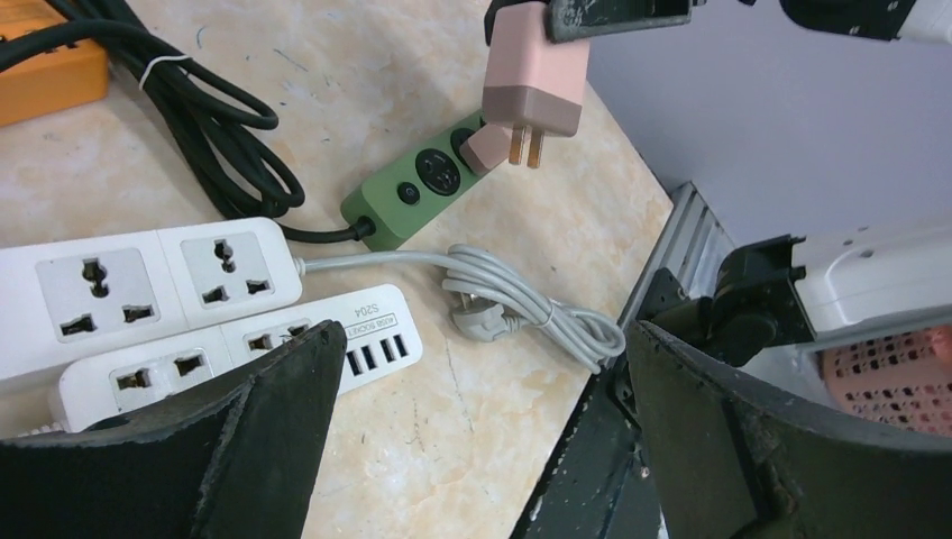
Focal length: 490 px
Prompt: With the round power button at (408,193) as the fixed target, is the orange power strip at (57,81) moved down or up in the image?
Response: down

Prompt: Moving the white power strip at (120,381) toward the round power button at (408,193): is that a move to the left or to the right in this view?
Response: right

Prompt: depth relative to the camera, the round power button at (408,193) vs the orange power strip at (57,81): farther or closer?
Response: farther

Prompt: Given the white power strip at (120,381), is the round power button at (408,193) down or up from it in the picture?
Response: up

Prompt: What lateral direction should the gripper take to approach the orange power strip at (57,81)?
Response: left

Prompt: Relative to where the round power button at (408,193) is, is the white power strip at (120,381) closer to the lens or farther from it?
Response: closer

